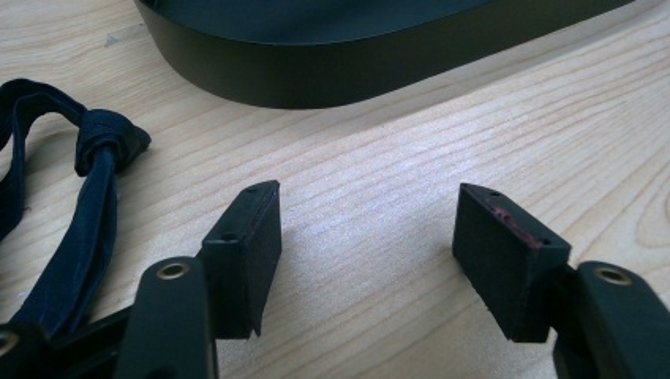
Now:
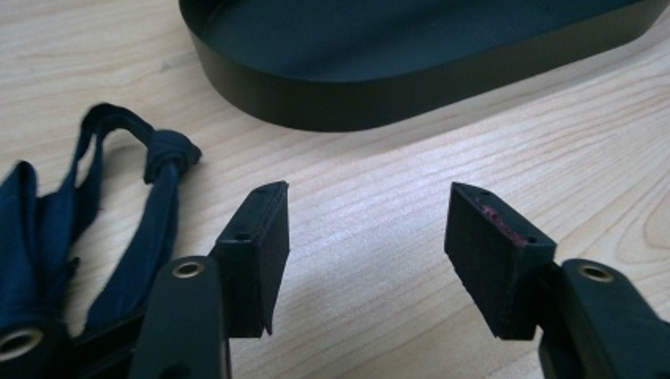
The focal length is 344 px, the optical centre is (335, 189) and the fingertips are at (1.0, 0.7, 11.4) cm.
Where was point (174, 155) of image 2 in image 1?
[108, 139]
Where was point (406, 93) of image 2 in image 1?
[390, 60]
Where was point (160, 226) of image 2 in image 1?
[93, 226]
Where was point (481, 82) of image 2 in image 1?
[474, 48]
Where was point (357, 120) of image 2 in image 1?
[335, 94]
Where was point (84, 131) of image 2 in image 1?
[4, 117]
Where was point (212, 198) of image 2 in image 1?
[164, 190]
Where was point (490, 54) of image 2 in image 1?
[485, 12]
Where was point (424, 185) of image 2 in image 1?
[412, 166]
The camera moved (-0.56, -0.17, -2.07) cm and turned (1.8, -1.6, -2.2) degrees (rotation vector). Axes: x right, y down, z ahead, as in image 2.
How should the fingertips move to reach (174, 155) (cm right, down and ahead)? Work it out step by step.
In image 1: (108, 139)
Lens distortion: small
Without the rotation = (108, 139) rotated by (-1.8, 1.6, 2.2) degrees = (124, 142)
Shift in x = 124 - 174 = -50 px
Pixels from centre = 124 - 335 = -211 px
Depth = (focal length × move right - pixels from centre × move ahead) / shift = (344 × (-0.56) - (-211) × (-2.07)) / (-50) = (-192.64 - 436.77) / (-50) = -629.41 / (-50) = 12.6 cm
Right of the camera = (x - centre x) × depth / focal length = (174 - 335) × 12.6 / 344 = -5.9 cm
Down from the camera = (y - centre y) × depth / focal length = (155 - 189) × 12.6 / 344 = -1.2 cm
Offset = (right, down, depth) - fingertips = (-5.9, -1.2, 12.6) - (1.0, 0.7, 11.4) = (-6.9, -1.9, 1.2) cm
Would the fingertips close on that exact spot? no
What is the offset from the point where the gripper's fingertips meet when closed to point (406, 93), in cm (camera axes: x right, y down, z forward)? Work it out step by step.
In image 1: (390, 60)
Lens distortion: small
Without the rotation = (390, 60) rotated by (-1.8, 1.6, 2.2) degrees = (404, 74)
Shift in y = 74 - 93 = -19 px
Pixels from centre = 74 - 189 = -115 px
Depth = (focal length × move down - pixels from centre × move ahead) / shift = (344 × (-0.17) - (-115) × (-2.07)) / (-19) = (-58.48 - 238.05) / (-19) = -296.53 / (-19) = 15.6 cm
Right of the camera = (x - centre x) × depth / focal length = (406 - 335) × 15.6 / 344 = 3.2 cm
Down from the camera = (y - centre y) × depth / focal length = (93 - 189) × 15.6 / 344 = -4.4 cm
Offset = (right, down, depth) - fingertips = (3.2, -4.4, 15.6) - (1.0, 0.7, 11.4) = (2.2, -5.1, 4.2) cm
Would the fingertips close on that exact spot? no
